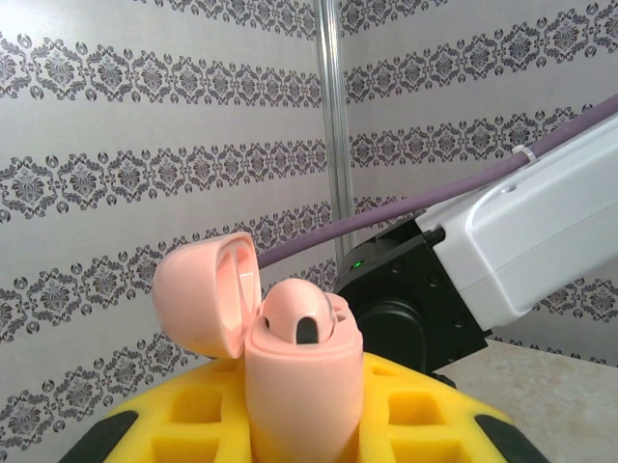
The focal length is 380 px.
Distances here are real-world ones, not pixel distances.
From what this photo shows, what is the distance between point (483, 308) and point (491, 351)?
1.725 feet

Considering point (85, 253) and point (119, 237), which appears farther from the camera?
point (119, 237)

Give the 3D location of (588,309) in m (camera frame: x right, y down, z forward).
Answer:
(0.459, 0.120, 0.603)

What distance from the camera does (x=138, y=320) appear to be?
1.779 feet

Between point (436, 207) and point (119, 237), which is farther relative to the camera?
point (119, 237)

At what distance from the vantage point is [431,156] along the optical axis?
2.354 feet

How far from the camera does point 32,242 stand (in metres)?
0.441

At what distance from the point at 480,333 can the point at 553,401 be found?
434 millimetres

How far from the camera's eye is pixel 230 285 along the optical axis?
7.5cm

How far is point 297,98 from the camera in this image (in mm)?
760

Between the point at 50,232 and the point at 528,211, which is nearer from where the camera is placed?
the point at 528,211

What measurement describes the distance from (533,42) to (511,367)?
0.494 m

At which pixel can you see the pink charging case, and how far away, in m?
(301,395), 0.058 m

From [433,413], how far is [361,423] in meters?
0.014

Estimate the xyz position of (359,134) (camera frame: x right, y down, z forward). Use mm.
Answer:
(121, -213, 807)

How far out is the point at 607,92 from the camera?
0.530 metres

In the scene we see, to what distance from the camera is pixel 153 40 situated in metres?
0.535

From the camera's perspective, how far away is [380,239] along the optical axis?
21.6cm
